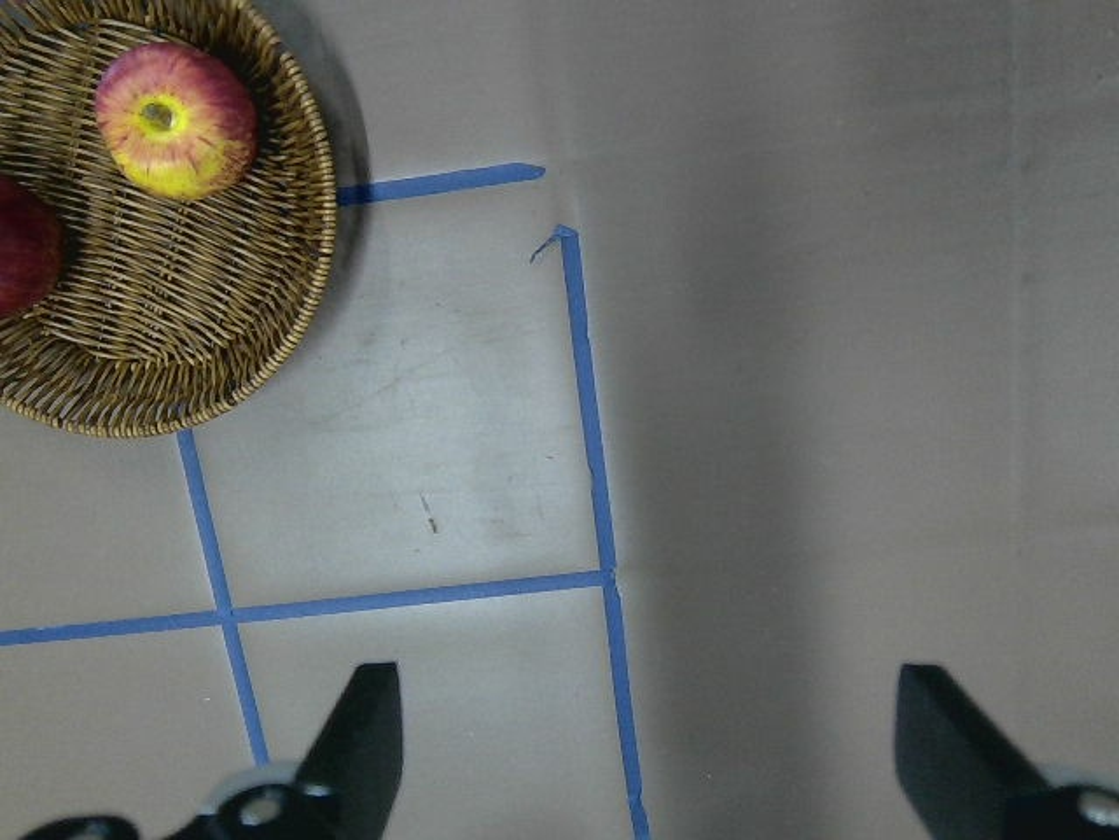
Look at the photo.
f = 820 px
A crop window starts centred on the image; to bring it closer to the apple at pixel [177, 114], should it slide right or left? Left.
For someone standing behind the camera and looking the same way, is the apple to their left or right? Left.
